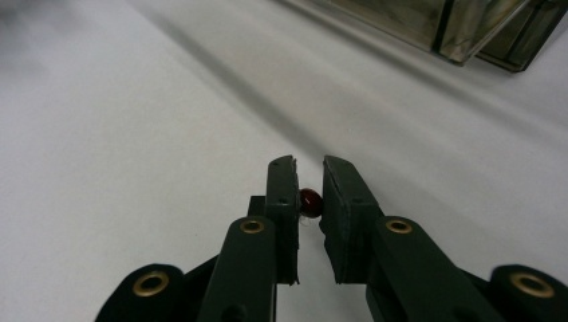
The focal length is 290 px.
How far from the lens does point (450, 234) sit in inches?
4.34

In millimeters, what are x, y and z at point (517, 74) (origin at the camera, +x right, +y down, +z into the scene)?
(112, -41, 138)

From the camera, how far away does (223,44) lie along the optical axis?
0.636 feet

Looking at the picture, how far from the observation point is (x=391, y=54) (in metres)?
0.160

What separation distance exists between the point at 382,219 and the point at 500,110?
4.02 inches

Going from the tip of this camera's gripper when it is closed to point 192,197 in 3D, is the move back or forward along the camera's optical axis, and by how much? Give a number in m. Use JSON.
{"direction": "forward", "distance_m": 0.029}

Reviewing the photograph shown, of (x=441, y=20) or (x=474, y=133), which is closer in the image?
(x=441, y=20)

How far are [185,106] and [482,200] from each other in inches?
6.16

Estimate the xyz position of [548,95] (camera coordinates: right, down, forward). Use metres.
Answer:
(0.118, -0.029, 0.129)

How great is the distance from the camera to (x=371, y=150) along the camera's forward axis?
134mm

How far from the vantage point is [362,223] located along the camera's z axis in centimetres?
7.1

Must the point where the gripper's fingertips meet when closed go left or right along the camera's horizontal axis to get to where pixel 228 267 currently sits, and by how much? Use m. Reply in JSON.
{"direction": "left", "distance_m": 0.019}

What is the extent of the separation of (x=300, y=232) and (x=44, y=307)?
0.121 metres

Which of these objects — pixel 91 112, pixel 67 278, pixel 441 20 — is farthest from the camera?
pixel 91 112

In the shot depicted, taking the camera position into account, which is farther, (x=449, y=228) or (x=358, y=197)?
(x=449, y=228)

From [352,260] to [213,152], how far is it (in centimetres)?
10.0

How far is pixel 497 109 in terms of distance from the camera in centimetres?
13.1

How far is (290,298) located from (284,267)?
45 millimetres

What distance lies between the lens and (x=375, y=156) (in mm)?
132

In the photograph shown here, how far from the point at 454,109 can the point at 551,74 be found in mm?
47

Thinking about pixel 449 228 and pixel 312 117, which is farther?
pixel 312 117

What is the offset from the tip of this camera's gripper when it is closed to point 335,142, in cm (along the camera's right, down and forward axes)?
(1.6, -1.5, 2.8)

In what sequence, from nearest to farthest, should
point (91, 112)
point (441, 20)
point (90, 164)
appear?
point (441, 20), point (90, 164), point (91, 112)

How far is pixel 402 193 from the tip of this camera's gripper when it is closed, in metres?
0.043

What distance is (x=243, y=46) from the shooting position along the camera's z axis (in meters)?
0.189

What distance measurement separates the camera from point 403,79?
15.0 centimetres

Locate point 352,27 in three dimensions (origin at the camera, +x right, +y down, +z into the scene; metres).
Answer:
(0.042, -0.081, 0.176)
